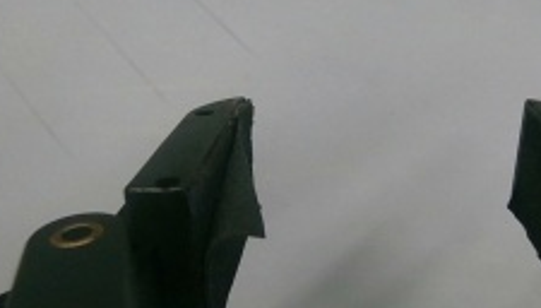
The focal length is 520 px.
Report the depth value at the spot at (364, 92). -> 163 millimetres
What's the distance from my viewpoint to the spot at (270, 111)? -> 160 millimetres
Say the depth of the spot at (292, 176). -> 149 millimetres
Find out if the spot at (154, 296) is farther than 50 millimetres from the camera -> Yes
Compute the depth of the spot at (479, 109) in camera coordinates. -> 159 millimetres
